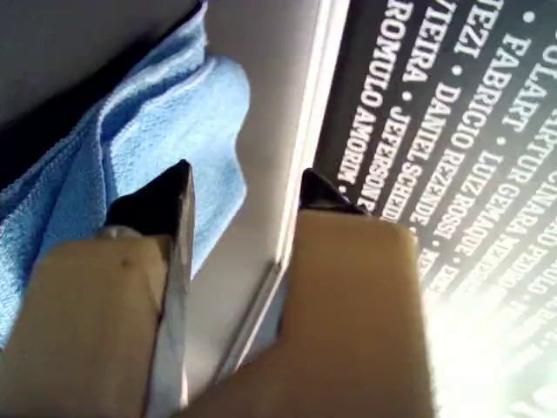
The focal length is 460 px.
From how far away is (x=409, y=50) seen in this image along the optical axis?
53.3 centimetres

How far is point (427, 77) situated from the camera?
0.55 m

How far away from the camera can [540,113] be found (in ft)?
1.72

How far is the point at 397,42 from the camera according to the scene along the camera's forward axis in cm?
53.2

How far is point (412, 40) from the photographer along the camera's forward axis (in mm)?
524

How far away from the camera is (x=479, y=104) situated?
54.9cm

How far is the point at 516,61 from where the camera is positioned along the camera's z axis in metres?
0.49

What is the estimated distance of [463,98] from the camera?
55.1 cm

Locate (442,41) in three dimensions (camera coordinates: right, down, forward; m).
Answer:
(0.205, -0.196, 0.511)

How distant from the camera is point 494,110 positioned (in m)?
0.55
